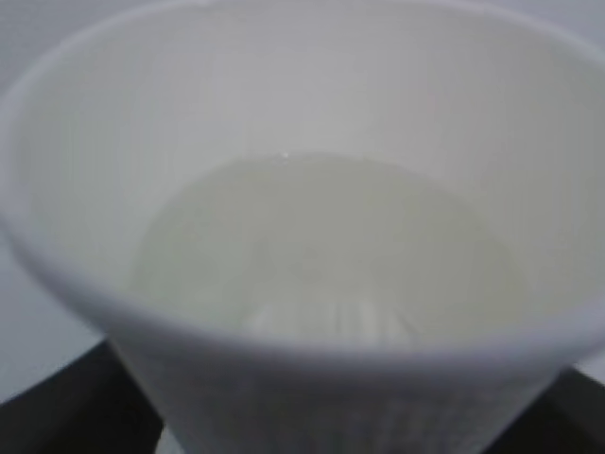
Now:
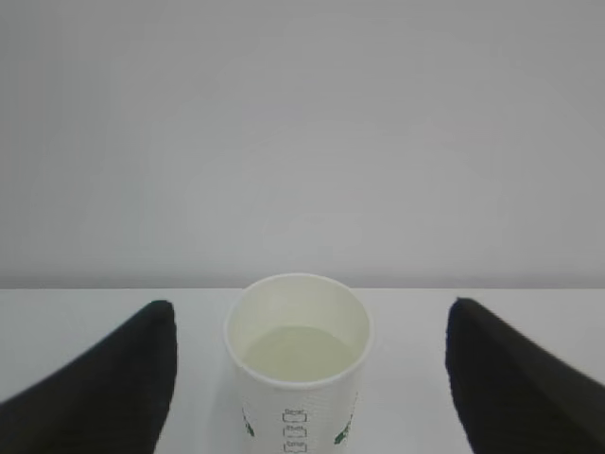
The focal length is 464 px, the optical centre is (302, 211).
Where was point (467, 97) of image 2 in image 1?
out of view
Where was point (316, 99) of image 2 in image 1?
out of view
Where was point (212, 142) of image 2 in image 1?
out of view
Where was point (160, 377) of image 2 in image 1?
on the gripper
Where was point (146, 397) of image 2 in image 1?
on the gripper
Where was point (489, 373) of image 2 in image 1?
on the gripper
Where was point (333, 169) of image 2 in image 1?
out of view
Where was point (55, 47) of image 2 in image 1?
out of view
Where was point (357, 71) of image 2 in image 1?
out of view
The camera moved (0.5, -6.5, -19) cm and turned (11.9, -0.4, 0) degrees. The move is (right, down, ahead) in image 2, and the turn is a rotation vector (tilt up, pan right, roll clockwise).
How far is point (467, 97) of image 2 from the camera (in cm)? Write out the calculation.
Match in image 1: out of view, so can't triangulate
Estimated depth ≈ 39.8 cm
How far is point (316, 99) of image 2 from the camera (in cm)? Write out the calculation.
Match in image 1: out of view, so can't triangulate
Estimated depth ≈ 39.5 cm
